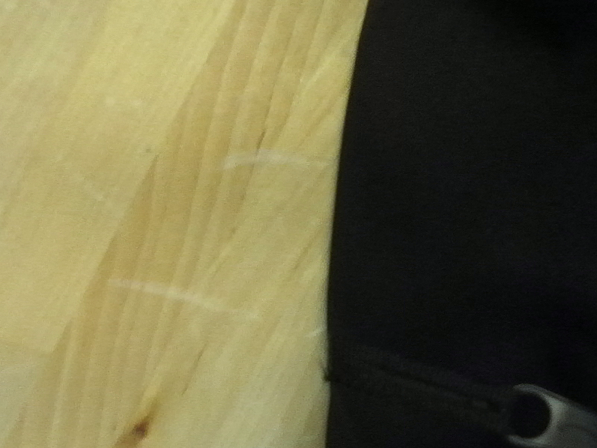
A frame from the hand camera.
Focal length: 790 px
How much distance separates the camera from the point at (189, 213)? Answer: 23.5cm
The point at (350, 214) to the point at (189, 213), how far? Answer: 4.7cm
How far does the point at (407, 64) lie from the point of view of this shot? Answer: 22.3cm
